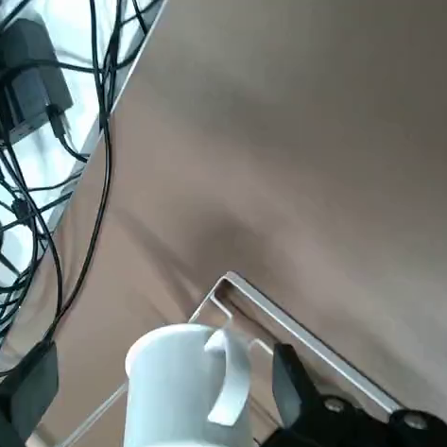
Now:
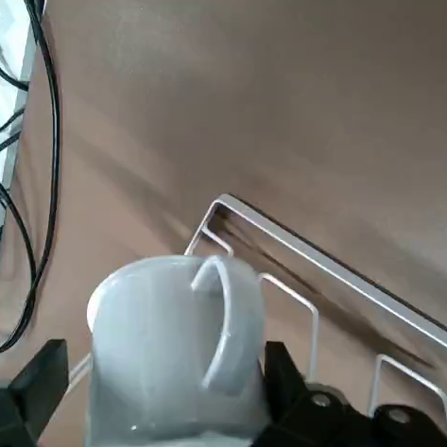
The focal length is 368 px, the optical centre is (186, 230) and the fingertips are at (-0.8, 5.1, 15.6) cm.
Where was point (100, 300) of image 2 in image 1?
[141, 355]
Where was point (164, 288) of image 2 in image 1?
[185, 349]
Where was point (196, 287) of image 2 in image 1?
[206, 349]
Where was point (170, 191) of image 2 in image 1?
[190, 261]
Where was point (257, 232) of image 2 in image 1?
[255, 306]
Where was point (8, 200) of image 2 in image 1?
[50, 242]
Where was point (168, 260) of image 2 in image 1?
[188, 327]
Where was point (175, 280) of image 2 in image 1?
[193, 343]
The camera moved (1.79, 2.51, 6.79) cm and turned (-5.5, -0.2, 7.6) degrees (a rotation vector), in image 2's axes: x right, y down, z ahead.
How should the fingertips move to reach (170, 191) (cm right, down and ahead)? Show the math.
In image 1: (190, 261)
Lens distortion: small
With the camera's turn undone = (190, 261) rotated by (5.5, 0.2, -7.6) degrees = (193, 225)
Parallax in y = 225 - 191 = 34 px
Pixels from centre = 225 - 230 = -5 px
Depth = (focal length * move down - pixels from centre * move ahead) / parallax = (368 * 2.51 - (-5) * 6.79) / 34 = (923.68 - (-33.95)) / 34 = 957.63 / 34 = 28.2 cm
Right of the camera = (x - centre x) * depth / focal length = (170 - 186) * 28.2 / 368 = -1.2 cm
Down from the camera = (y - centre y) * depth / focal length = (191 - 230) * 28.2 / 368 = -3.0 cm
Offset = (right, down, depth) - fingertips = (-1.2, -3.0, 28.2) - (-0.8, 5.1, 15.6) = (-0.4, -8.1, 12.6) cm
Between the fingers? no
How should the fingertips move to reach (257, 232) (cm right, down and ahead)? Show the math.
In image 1: (255, 306)
Lens distortion: small
With the camera's turn undone = (255, 306) rotated by (5.5, 0.2, -7.6) degrees = (262, 260)
Parallax in y = 260 - 232 = 28 px
Pixels from centre = 260 - 230 = 30 px
Depth = (focal length * move down - pixels from centre * move ahead) / parallax = (368 * 2.51 - 30 * 6.79) / 28 = (923.68 - 203.7) / 28 = 719.98 / 28 = 25.7 cm
Right of the camera = (x - centre x) * depth / focal length = (257 - 186) * 25.7 / 368 = 5.0 cm
Down from the camera = (y - centre y) * depth / focal length = (232 - 230) * 25.7 / 368 = 0.1 cm
Offset = (right, down, depth) - fingertips = (5.0, 0.1, 25.7) - (-0.8, 5.1, 15.6) = (5.8, -5.0, 10.1) cm
Between the fingers? no
